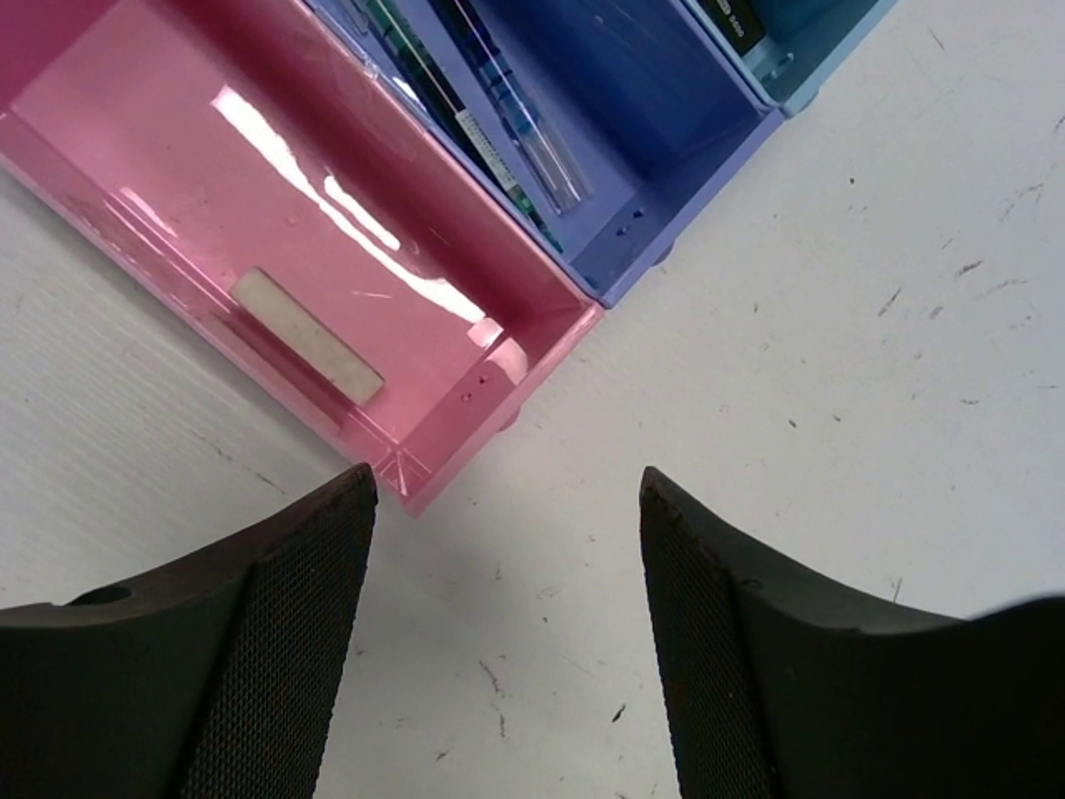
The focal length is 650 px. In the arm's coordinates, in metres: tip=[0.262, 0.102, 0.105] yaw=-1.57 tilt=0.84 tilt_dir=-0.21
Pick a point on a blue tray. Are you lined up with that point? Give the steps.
Blue tray: pixel (666, 133)
Spot straight below the gripper: (456, 435)
Error right in the picture ≈ 0.068 m
Error up in the picture ≈ 0.106 m
Picture right, in the arm's axes = (cos(yaw), sin(yaw)) = (cos(-1.57), sin(-1.57)) = (0.001, -1.000)
Picture up, in the arm's axes = (-sin(yaw), cos(yaw)) = (1.000, 0.001)
Move = error right * picture right + error up * picture up = 0.068 * (0.001, -1.000) + 0.106 * (1.000, 0.001) = (0.106, -0.068) m
Goal = tip + move = (0.262, 0.102) + (0.106, -0.068) = (0.368, 0.034) m
Distance to move = sqrt(0.106^2 + (-0.068)^2) = 0.126 m
Lined up (within 0.02 m)? 0.126 >= 0.02, so no
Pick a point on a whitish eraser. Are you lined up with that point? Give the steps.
Whitish eraser: pixel (310, 335)
Spot straight below the gripper: (456, 435)
Error right in the picture ≈ -0.049 m
Error up in the picture ≈ 0.035 m
Picture right, in the arm's axes = (cos(yaw), sin(yaw)) = (cos(-1.57), sin(-1.57)) = (0.001, -1.000)
Picture up, in the arm's axes = (-sin(yaw), cos(yaw)) = (1.000, 0.001)
Move = error right * picture right + error up * picture up = -0.049 * (0.001, -1.000) + 0.035 * (1.000, 0.001) = (0.035, 0.049) m
Goal = tip + move = (0.262, 0.102) + (0.035, 0.049) = (0.297, 0.151) m
Distance to move = sqrt(0.035^2 + 0.049^2) = 0.060 m
Lined up (within 0.02 m)? 0.060 >= 0.02, so no
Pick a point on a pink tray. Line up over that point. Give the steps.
Pink tray: pixel (183, 133)
Spot straight below the gripper: (456, 435)
Error right in the picture ≈ -0.089 m
Error up in the picture ≈ 0.100 m
Picture right, in the arm's axes = (cos(yaw), sin(yaw)) = (cos(-1.57), sin(-1.57)) = (0.001, -1.000)
Picture up, in the arm's axes = (-sin(yaw), cos(yaw)) = (1.000, 0.001)
Move = error right * picture right + error up * picture up = -0.089 * (0.001, -1.000) + 0.100 * (1.000, 0.001) = (0.100, 0.089) m
Goal = tip + move = (0.262, 0.102) + (0.100, 0.089) = (0.362, 0.191) m
Distance to move = sqrt(0.100^2 + 0.089^2) = 0.134 m
Lined up to begin with (within 0.02 m)? 0.134 >= 0.02, so no
